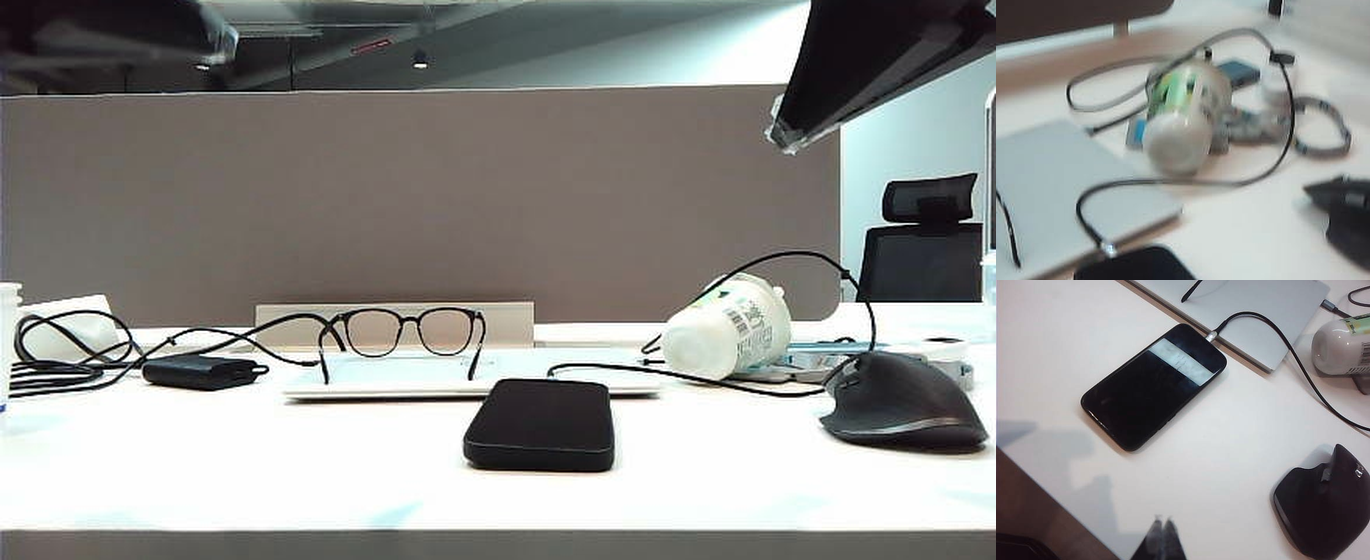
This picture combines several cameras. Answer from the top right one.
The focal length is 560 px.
<question>I'd like the distance from the camera to pixel (1346, 64). Tell me briefly.</question>
<answer>Maybe 840 mm.</answer>
<question>How far is it from the closed silver laptop @ (1046, 211) over to pixel (1039, 55)? Tell me briefly.</question>
<answer>roughly 410 mm</answer>
<question>Quick one: depth of pixel (1058, 100)? Tell me briefly.</question>
<answer>About 692 mm.</answer>
<question>Distance of pixel (1271, 82) relative to pixel (1058, 100)? Tell me briefly.</question>
<answer>About 266 mm apart.</answer>
<question>Range to pixel (1083, 157)? Tell me briefly.</question>
<answer>549 mm from the camera.</answer>
